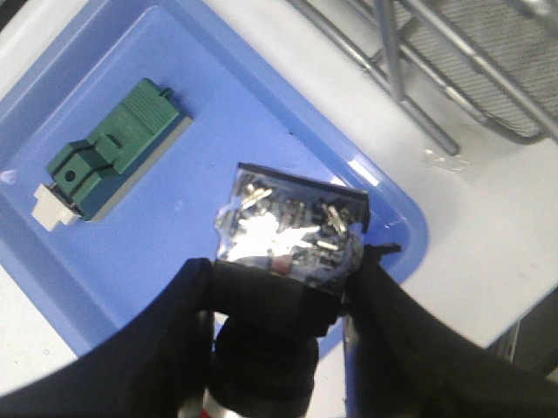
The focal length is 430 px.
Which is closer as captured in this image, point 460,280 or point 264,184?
point 264,184

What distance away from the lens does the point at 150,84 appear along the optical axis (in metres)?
0.34

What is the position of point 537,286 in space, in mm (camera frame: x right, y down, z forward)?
(187, 70, 313)

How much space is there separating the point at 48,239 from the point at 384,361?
0.37 metres

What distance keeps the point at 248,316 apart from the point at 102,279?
0.30 meters

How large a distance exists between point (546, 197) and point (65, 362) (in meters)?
0.42

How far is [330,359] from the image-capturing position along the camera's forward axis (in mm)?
338

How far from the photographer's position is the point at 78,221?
0.38 meters

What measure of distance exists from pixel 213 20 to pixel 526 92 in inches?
9.24

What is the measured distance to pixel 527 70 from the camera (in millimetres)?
313

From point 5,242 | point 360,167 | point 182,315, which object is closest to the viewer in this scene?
point 182,315

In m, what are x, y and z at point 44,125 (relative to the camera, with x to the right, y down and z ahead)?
(-0.209, -0.057, 0.384)

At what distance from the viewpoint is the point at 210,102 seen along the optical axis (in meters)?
0.36

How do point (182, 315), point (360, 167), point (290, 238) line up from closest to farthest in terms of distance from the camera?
point (182, 315)
point (290, 238)
point (360, 167)

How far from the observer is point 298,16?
0.36 m

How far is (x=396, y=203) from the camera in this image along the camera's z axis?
305 mm

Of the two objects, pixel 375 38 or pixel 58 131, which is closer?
pixel 375 38

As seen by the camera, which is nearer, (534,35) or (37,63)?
(534,35)

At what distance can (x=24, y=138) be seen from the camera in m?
0.38

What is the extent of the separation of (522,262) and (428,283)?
68 millimetres

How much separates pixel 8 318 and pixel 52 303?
8.3 centimetres

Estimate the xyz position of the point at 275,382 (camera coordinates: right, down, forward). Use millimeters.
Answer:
(-1, 47, 104)

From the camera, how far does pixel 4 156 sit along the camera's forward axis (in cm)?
38.1
